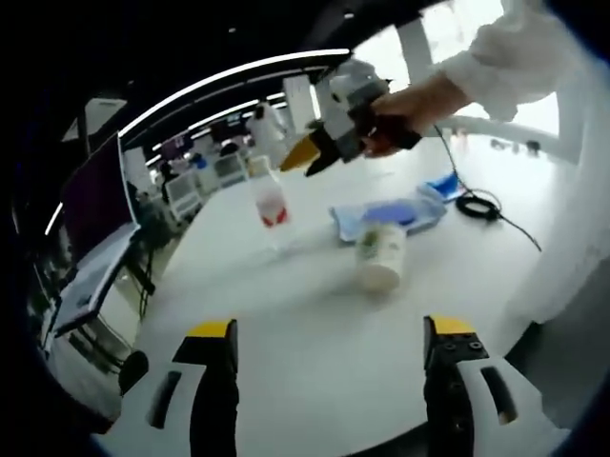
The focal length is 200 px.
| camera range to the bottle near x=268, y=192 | 31.0 cm |
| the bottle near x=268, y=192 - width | 5.1 cm |
